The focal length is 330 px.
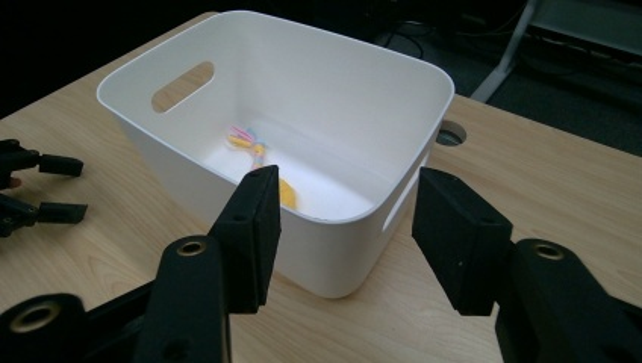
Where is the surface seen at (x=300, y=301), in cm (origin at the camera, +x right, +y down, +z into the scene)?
(-1.8, 11.0, 29.9)

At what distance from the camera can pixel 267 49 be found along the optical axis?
35.9cm

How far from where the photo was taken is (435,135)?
235 mm

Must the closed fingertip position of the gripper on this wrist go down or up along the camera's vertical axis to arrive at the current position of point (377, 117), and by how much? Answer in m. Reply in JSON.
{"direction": "up", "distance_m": 0.071}

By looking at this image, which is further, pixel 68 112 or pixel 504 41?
pixel 504 41

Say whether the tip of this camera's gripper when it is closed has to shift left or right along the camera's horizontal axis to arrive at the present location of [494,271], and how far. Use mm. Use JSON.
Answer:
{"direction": "right", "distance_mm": 31}

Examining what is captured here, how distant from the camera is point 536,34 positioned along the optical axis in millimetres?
1679

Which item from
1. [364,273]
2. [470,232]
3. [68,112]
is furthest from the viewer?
[68,112]

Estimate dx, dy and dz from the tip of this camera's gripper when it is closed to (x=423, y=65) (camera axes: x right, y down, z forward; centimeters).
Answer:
(7.5, -10.1, 15.6)

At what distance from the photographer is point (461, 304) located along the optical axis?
0.260ft

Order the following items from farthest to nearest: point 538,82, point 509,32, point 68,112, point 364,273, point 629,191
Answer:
point 509,32, point 538,82, point 68,112, point 629,191, point 364,273

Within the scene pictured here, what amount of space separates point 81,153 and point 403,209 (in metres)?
0.417

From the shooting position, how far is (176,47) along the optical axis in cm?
31.7

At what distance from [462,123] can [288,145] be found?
0.233 m

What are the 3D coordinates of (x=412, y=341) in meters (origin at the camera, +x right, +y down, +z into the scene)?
(0.077, 0.134, 0.275)

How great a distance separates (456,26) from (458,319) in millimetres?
1737

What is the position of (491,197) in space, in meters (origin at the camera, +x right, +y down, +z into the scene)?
(0.188, 0.018, 0.362)

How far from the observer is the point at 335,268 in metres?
0.229

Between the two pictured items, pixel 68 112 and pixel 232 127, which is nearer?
pixel 232 127

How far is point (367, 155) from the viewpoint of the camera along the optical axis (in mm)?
375

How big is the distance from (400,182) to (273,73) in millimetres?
244

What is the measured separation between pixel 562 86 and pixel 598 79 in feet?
0.630

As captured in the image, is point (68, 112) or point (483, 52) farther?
point (483, 52)

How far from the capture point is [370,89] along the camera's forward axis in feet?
1.040

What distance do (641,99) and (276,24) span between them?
5.874ft

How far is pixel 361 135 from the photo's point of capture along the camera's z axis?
363 millimetres

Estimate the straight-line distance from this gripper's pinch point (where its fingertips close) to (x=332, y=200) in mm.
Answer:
251
